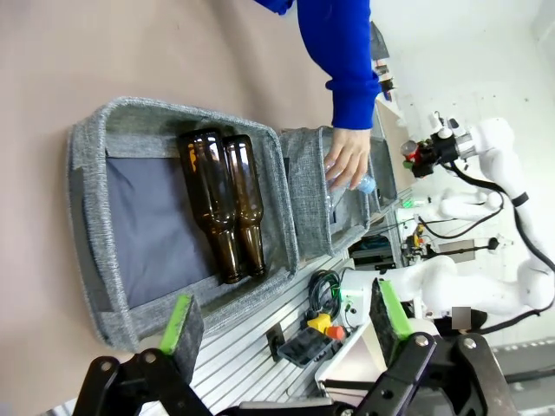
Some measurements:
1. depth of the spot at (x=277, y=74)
approximately 24.7 in
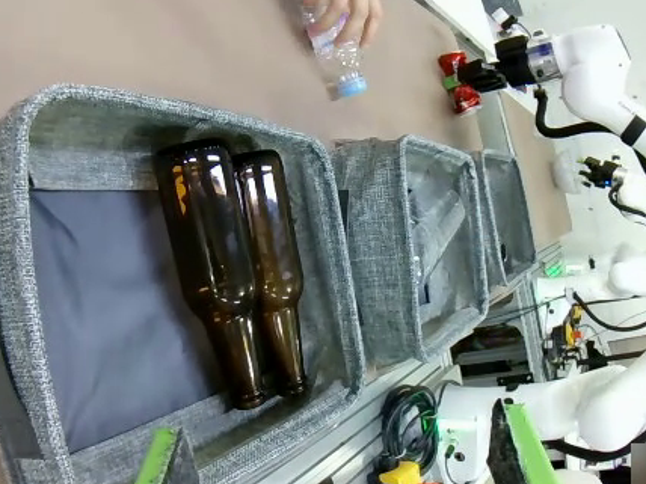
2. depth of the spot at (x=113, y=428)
approximately 12.4 in
